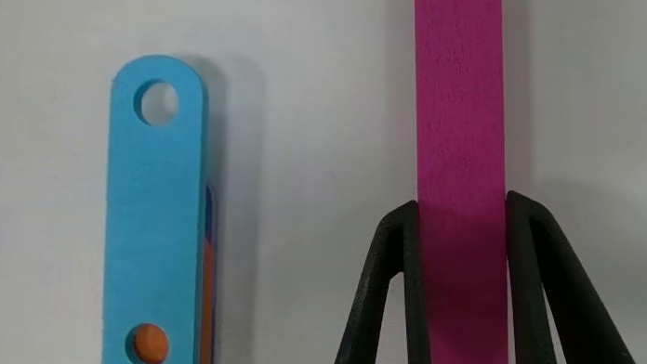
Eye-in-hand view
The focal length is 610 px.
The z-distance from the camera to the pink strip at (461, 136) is 4.8 inches.
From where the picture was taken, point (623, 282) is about 4.6 inches away.
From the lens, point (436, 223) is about 4.7 inches away.
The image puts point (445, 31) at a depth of 4.9 inches.
